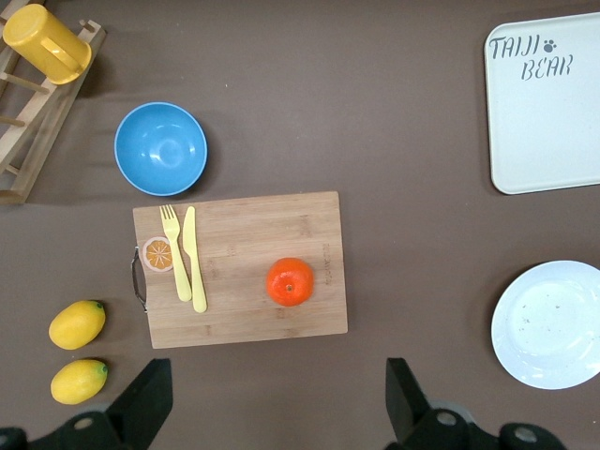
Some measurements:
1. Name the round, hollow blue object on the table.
A bowl
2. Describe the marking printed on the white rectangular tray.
It has the words "TAIJI BEAR" with a small paw print.
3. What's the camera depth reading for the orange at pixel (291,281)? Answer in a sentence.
The depth is 53.7 cm.
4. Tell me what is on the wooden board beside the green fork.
The fork on the board is pale yellow rather than green, and a matching knife lies beside it.
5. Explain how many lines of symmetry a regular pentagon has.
A regular pentagon has five lines of symmetry.
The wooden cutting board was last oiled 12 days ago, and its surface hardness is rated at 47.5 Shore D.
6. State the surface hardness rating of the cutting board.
47.5 Shore D
